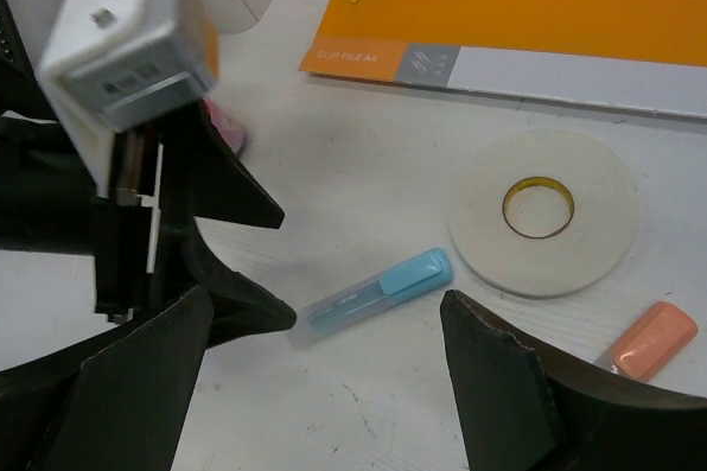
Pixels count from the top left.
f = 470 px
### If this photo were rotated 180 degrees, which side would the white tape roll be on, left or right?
left

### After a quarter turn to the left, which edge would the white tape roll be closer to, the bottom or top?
top

